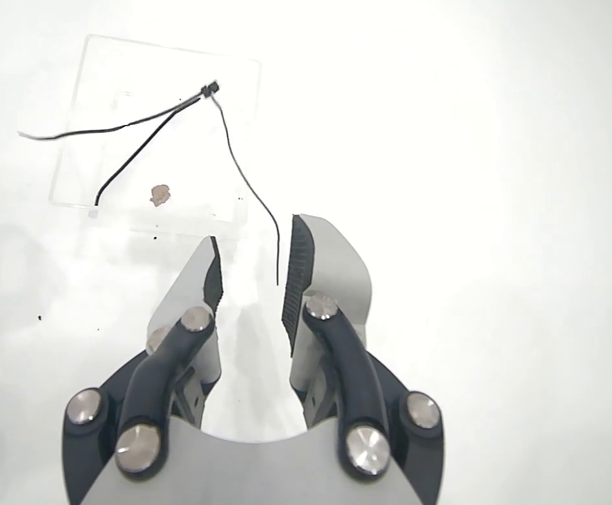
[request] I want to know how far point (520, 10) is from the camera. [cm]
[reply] Depth: 28.7 cm.
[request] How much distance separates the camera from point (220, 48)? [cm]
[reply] It's 20.0 cm away.
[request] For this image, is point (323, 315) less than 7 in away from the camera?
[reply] Yes.
